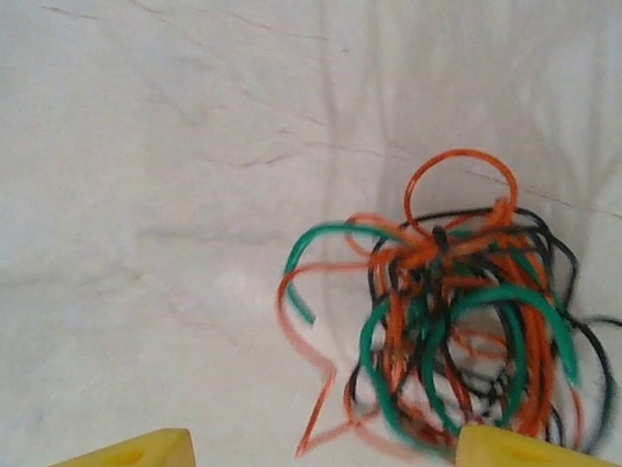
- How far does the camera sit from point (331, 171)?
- 18.5 centimeters
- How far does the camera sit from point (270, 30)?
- 18.7 centimeters
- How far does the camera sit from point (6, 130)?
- 24.3 centimeters
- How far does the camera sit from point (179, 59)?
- 20.3 centimeters
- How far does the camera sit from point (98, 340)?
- 23.6 centimeters
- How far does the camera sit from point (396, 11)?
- 17.0 centimeters
